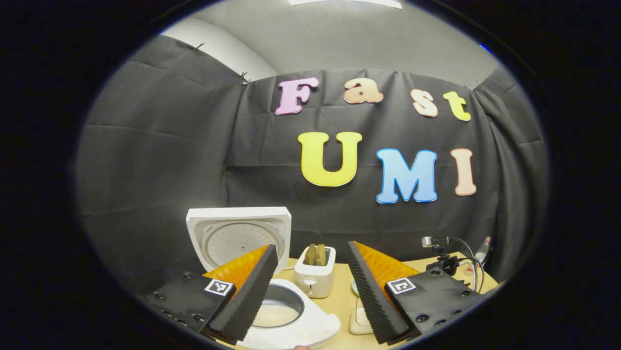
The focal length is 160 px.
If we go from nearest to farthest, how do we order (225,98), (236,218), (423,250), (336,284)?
1. (236,218)
2. (336,284)
3. (423,250)
4. (225,98)

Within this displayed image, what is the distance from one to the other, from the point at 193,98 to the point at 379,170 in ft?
3.949

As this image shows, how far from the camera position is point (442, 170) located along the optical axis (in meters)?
0.692

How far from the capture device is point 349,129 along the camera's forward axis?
34.58 inches

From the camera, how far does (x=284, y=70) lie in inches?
91.52

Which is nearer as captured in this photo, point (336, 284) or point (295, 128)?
point (336, 284)

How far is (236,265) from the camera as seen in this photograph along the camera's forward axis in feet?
0.314

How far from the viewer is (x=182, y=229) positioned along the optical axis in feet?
1.996

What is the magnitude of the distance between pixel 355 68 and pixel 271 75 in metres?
1.983

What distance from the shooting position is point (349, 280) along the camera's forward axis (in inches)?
22.98

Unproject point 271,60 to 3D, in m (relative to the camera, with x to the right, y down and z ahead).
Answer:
(-0.685, -2.276, 2.044)

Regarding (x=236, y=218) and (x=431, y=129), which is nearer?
(x=236, y=218)

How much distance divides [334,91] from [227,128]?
0.809 m

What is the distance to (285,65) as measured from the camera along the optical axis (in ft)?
7.163

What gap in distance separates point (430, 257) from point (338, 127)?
1100mm

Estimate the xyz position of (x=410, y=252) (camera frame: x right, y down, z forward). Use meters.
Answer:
(0.591, 0.514, 0.695)

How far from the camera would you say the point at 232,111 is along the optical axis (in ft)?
3.383

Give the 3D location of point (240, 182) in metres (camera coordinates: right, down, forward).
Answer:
(-0.461, 0.055, 0.972)

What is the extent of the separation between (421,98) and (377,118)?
407 mm

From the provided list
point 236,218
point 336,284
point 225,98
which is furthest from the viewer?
point 225,98

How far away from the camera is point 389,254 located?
0.730m

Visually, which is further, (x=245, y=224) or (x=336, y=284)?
(x=336, y=284)

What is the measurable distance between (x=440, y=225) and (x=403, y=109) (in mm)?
824
